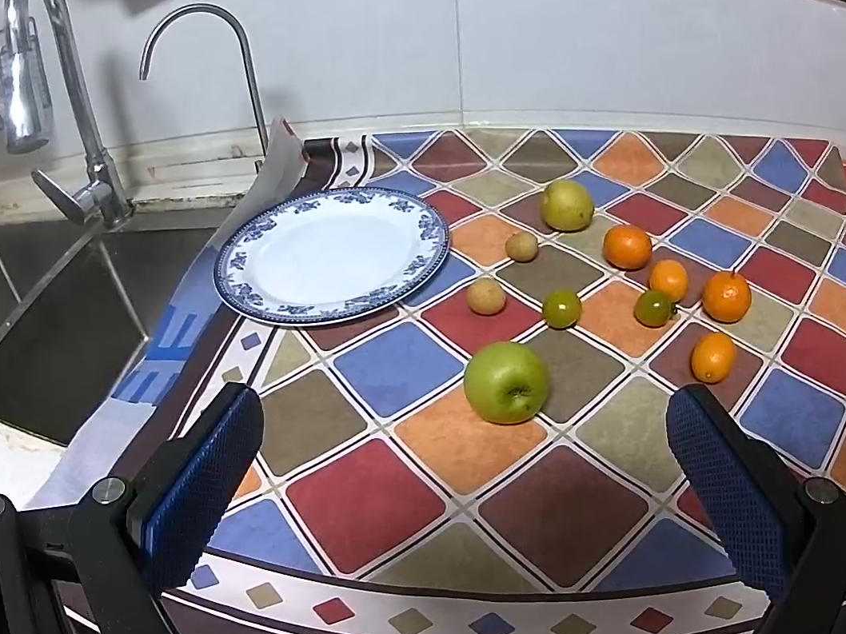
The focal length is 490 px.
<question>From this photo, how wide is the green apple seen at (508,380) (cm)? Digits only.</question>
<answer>5.0</answer>
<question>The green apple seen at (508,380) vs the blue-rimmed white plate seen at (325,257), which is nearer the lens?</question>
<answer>green apple</answer>
